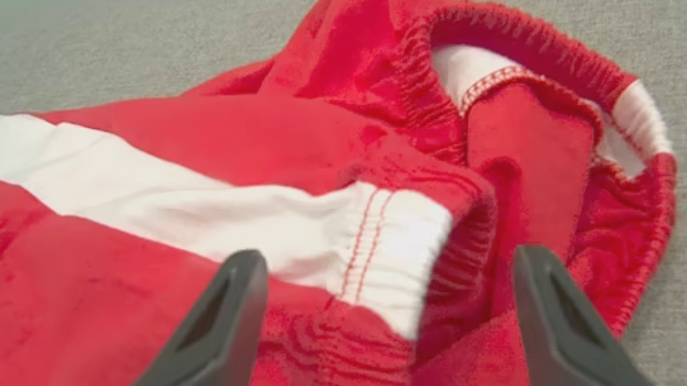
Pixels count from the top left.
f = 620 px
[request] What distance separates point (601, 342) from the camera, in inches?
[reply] ~3.3 inches.
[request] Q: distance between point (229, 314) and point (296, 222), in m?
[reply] ~0.050 metres.
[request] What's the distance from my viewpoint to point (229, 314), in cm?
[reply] ~9.1 centimetres.
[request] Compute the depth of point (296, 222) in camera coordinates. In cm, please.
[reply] ~14.0 centimetres.
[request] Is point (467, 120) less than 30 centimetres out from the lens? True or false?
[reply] True.
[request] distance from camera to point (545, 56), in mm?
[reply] ~157 millimetres.
